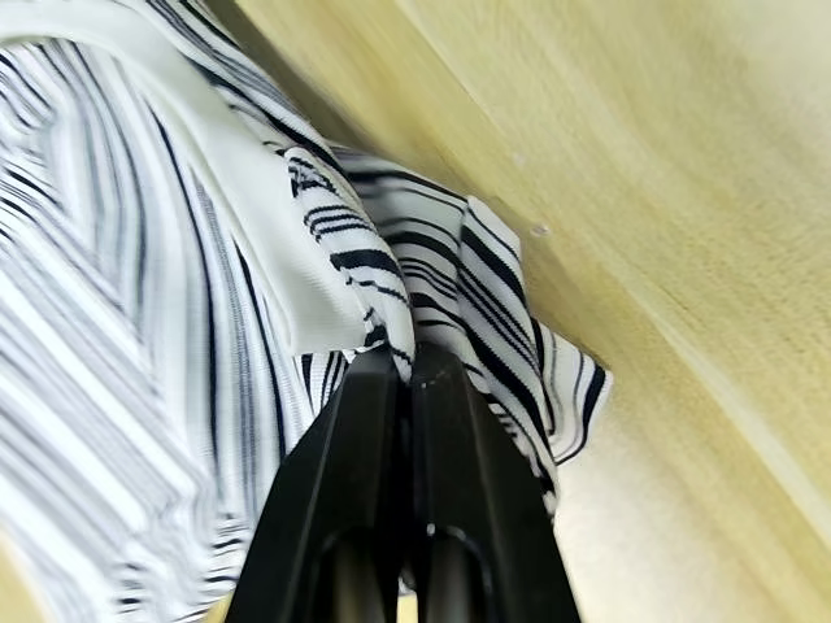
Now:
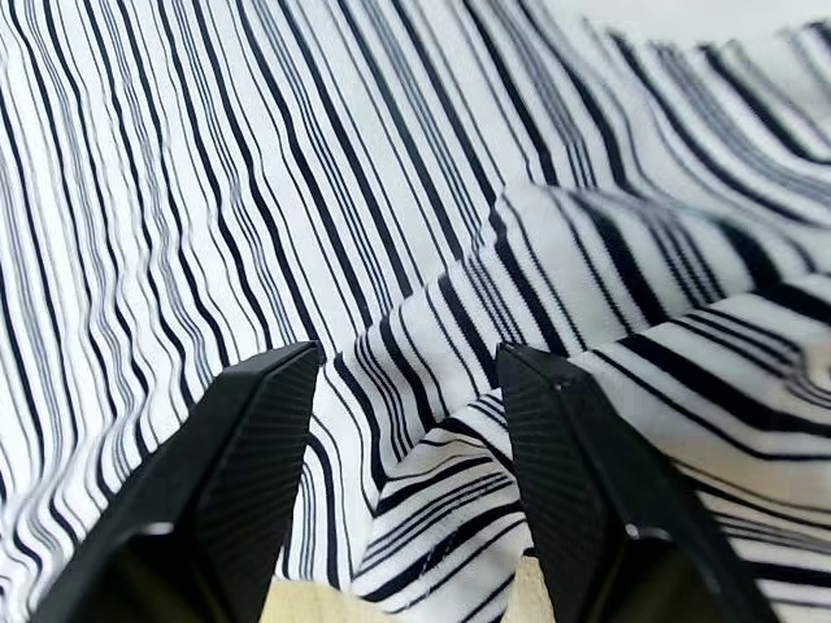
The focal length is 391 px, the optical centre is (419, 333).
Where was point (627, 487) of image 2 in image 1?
on the gripper
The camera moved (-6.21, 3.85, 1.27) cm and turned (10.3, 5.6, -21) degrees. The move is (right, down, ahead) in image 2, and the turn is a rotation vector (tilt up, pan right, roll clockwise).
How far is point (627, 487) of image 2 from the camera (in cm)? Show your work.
Same point in image 1: it moves with the camera, so can't triangulate
Depth ≈ 5.3 cm
